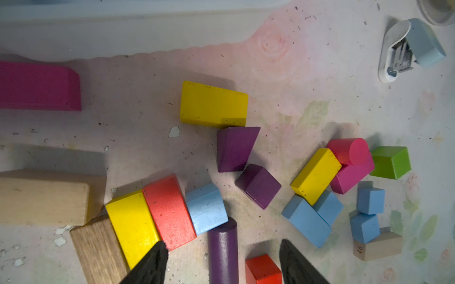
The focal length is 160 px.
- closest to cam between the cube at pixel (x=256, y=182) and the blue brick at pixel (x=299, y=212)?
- Pretty sure it's the cube.
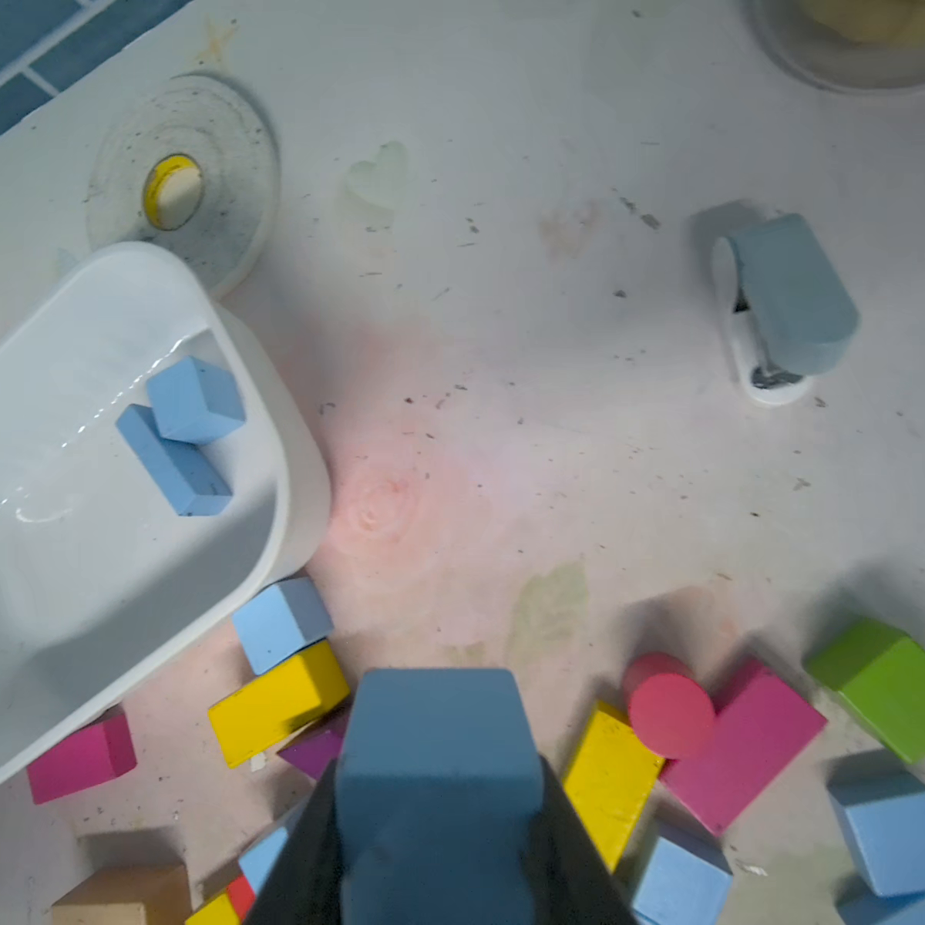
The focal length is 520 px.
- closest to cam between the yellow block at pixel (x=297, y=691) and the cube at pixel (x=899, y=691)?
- Pretty sure it's the cube.
